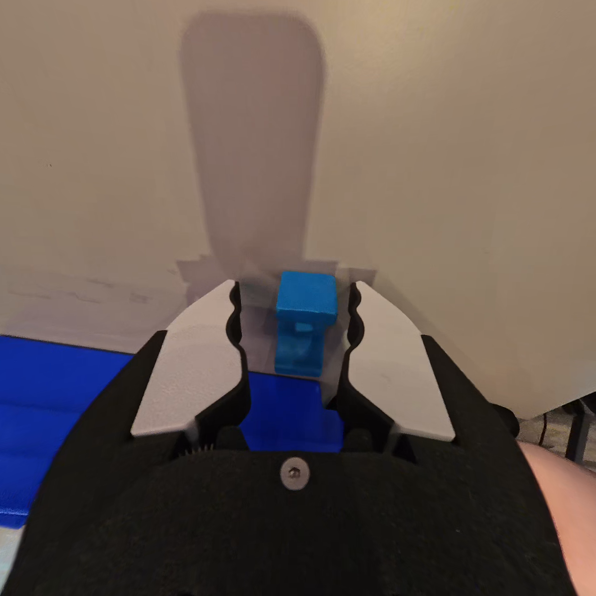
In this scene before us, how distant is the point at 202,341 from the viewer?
3.37 inches

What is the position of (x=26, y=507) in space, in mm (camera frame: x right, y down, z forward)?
(-132, 102, 121)

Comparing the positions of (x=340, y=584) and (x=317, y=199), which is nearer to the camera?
(x=340, y=584)

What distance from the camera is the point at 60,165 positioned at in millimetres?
108

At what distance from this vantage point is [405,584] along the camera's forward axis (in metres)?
0.04

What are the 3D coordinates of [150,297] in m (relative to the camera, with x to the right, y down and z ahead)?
(-0.095, 0.000, 0.161)

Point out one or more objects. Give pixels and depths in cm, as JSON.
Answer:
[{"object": "desk", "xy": [451, 161], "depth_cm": 9.8}, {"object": "bin", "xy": [48, 403], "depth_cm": 16.1}, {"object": "blue arch", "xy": [304, 324], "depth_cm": 13.6}]

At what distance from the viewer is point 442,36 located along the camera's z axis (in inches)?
2.98

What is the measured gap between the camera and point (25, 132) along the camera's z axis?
100 millimetres

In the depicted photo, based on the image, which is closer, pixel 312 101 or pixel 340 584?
pixel 340 584

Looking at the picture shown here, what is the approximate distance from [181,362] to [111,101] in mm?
98

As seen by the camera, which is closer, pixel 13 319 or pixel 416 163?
pixel 416 163

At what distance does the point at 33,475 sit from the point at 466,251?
25.2cm

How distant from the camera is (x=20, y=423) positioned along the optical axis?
0.491 feet

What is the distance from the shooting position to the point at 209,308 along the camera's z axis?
0.337ft

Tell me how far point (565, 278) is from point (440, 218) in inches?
3.21

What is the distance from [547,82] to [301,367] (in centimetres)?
15.4

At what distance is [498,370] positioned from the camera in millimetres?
193
